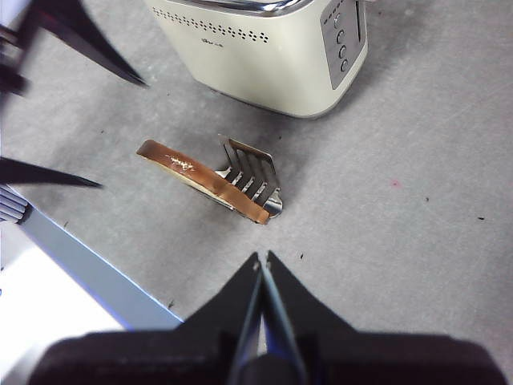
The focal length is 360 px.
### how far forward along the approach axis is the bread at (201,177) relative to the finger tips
It's 19.9 cm.

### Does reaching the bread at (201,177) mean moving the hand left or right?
From what I can see, left.

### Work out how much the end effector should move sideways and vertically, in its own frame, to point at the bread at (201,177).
It's 5.5 cm to the left and 3.3 cm down in the gripper's frame.

